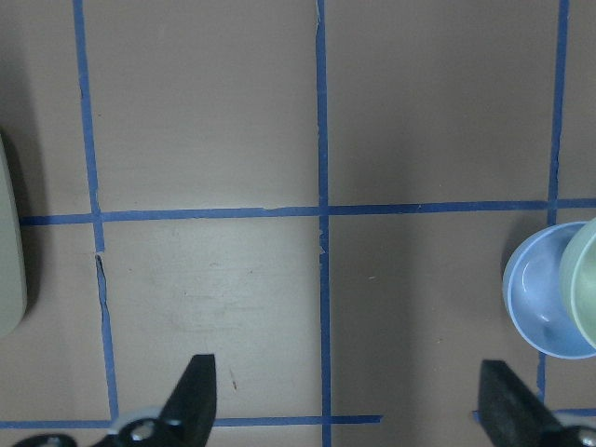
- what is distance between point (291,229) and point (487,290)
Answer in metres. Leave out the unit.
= 0.224
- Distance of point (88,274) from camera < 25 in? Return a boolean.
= true
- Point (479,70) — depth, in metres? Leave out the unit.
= 0.438
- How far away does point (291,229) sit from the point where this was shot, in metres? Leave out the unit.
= 0.465
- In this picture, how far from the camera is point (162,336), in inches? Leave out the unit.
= 19.1
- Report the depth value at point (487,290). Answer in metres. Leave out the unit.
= 0.472
